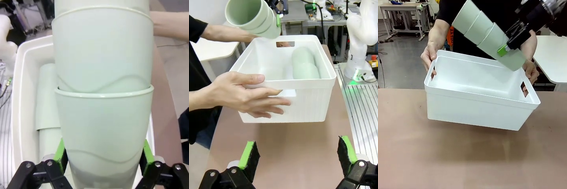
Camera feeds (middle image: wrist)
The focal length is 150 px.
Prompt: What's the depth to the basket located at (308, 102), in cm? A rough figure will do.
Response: 35 cm or so.

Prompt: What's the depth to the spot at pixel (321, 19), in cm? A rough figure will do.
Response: 178 cm or so.

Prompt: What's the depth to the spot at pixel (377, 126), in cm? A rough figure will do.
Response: 68 cm or so.

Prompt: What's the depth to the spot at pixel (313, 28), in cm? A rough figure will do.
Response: 256 cm or so.

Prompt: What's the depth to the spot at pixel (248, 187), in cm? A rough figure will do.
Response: 7 cm or so.

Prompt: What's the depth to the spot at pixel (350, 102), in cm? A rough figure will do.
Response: 81 cm or so.

